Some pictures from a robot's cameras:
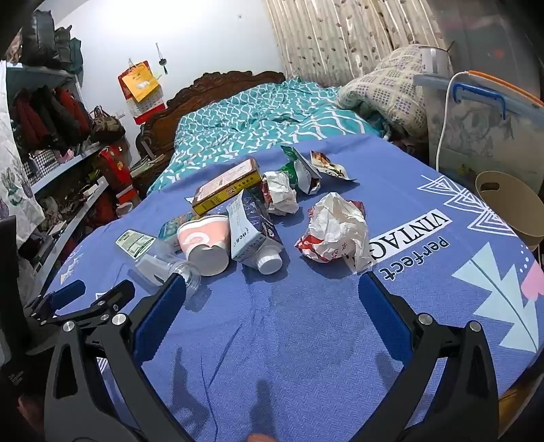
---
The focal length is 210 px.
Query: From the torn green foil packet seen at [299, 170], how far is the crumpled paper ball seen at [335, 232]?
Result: 17.0 centimeters
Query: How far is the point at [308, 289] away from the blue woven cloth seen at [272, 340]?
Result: 6.6 centimeters
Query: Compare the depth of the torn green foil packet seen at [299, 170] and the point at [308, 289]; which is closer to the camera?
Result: the point at [308, 289]
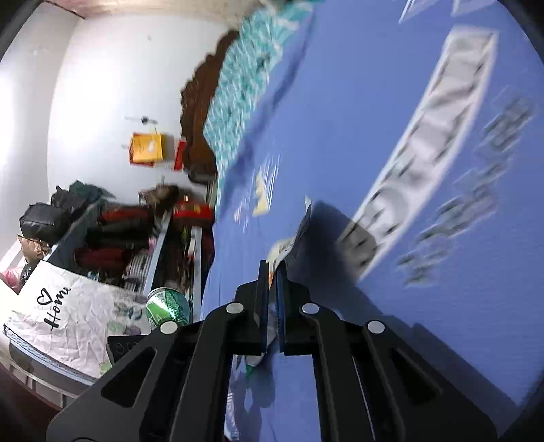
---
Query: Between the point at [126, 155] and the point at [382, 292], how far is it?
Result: 261.7 centimeters
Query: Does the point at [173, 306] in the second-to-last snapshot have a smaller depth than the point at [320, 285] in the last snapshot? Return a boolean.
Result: true
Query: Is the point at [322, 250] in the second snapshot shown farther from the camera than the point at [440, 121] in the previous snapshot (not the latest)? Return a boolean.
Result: false
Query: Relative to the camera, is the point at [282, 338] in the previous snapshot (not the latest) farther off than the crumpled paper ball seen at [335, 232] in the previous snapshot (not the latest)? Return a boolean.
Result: false
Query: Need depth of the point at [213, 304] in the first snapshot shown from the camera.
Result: 22.2 centimeters
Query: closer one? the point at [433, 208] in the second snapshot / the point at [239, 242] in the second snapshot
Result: the point at [433, 208] in the second snapshot
